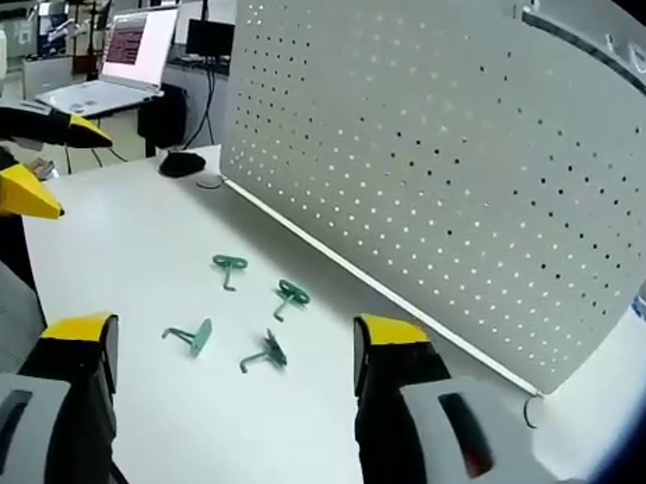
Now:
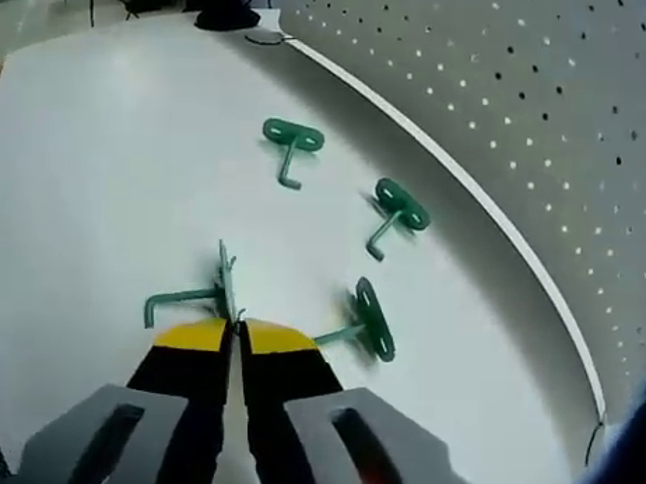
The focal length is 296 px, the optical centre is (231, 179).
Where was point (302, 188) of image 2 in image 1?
[236, 290]
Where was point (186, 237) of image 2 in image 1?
[180, 319]
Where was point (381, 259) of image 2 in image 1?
[282, 320]
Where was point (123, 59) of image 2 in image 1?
[115, 208]
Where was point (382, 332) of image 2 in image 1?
[279, 353]
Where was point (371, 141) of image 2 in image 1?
[279, 255]
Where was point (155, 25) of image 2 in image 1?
[128, 173]
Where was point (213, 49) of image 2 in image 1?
[172, 196]
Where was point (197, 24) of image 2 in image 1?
[160, 171]
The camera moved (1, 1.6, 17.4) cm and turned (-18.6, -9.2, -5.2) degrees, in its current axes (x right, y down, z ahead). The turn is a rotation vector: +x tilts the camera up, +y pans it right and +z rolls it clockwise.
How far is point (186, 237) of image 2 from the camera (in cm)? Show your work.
In image 1: (180, 319)
Lens distortion: too large to triangulate
Depth by eye ≈ 15.5 cm
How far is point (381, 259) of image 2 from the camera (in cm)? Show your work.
In image 1: (282, 320)
Lens distortion: too large to triangulate
Depth by eye ≈ 15.3 cm
